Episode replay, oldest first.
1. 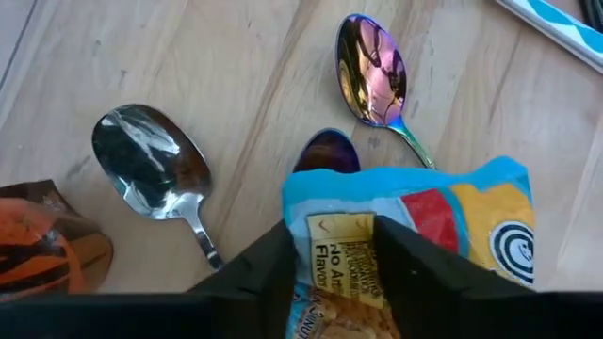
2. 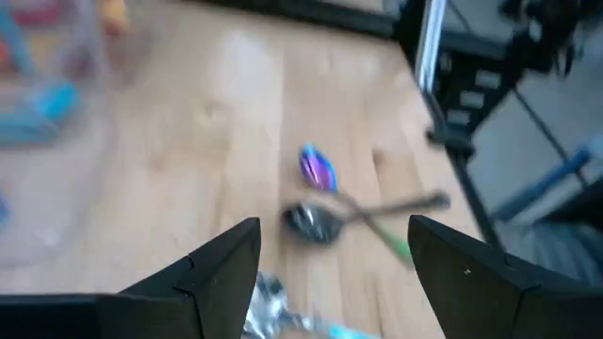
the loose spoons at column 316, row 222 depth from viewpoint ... 22.4 centimetres.
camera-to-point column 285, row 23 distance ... 45.2 centimetres.
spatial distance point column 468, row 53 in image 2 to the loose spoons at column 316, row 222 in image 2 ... 44.1 centimetres.
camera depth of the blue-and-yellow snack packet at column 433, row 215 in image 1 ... 11.0 centimetres.
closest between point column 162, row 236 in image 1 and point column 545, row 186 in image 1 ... Point column 162, row 236 in image 1.
